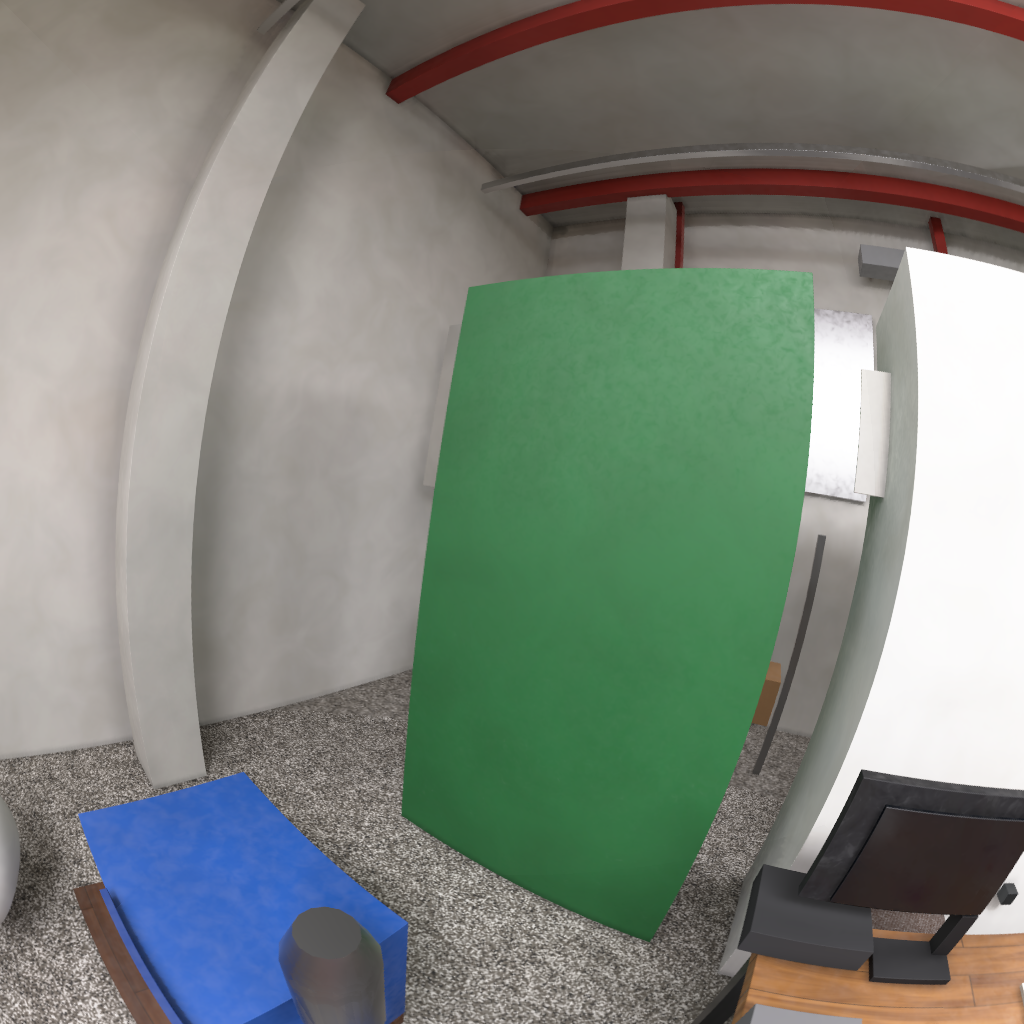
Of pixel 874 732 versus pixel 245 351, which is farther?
pixel 245 351

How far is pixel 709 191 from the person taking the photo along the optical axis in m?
2.871

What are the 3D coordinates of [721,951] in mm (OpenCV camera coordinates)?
(798, 1673, 1057)

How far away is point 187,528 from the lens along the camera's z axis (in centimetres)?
156.5

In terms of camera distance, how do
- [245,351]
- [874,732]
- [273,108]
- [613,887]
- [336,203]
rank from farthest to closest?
[336,203] > [245,351] > [273,108] > [613,887] > [874,732]

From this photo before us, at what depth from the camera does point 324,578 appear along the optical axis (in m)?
2.739

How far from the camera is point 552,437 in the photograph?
1465mm

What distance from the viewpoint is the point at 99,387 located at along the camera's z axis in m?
1.425

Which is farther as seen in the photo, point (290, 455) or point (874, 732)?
point (290, 455)

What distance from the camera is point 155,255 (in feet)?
4.854

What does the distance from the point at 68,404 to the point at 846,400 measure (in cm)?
472.2

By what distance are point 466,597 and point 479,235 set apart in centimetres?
313.7

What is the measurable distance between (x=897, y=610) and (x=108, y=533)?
2927 millimetres

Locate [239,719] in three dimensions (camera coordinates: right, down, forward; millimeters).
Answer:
(-1626, 1238, 2236)

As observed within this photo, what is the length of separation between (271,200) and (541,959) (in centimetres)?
366.4

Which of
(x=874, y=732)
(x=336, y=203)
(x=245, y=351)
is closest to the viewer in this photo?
(x=874, y=732)

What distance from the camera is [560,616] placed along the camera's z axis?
142.9 cm

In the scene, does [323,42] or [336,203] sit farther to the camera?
[336,203]

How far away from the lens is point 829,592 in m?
2.899

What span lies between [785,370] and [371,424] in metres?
2.455

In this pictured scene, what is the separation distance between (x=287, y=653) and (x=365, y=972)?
8.132 ft

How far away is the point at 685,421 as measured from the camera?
4.059ft

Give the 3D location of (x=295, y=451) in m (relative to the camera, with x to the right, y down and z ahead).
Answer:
(-1.236, -0.345, 2.430)
